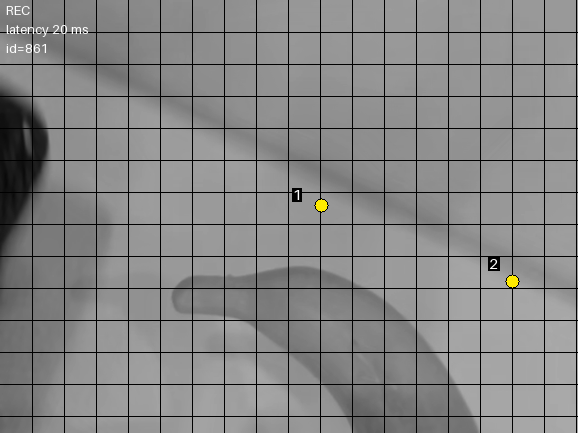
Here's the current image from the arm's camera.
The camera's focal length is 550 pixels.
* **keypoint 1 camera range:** 391 mm
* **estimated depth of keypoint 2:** 392 mm
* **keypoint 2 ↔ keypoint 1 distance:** 146 mm
